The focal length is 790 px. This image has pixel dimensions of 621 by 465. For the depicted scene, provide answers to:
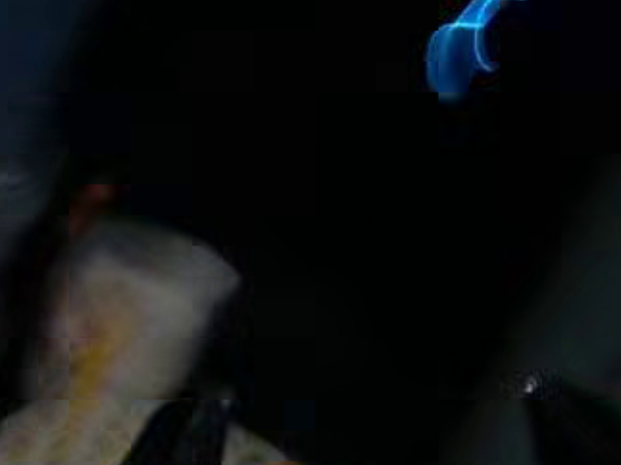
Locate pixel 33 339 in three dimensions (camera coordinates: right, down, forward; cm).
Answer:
(-12.8, 5.0, 36.2)

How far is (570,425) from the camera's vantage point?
0.091 meters

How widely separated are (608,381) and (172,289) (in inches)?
7.69

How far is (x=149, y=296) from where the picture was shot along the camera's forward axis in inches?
13.87

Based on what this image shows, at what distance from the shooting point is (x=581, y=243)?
33.7 cm

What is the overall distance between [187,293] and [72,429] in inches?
3.36

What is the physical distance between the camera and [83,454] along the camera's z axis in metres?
0.294

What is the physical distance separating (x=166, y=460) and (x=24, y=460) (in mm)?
221

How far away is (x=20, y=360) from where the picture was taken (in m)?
0.369

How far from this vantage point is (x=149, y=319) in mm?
352

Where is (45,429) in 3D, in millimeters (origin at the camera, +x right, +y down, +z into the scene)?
(-102, 76, 297)

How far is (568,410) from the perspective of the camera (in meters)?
0.095

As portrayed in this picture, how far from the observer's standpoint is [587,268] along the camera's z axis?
1.090ft

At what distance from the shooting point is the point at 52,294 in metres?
0.358

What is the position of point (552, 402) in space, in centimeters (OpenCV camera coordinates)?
(3.1, 2.2, 9.9)
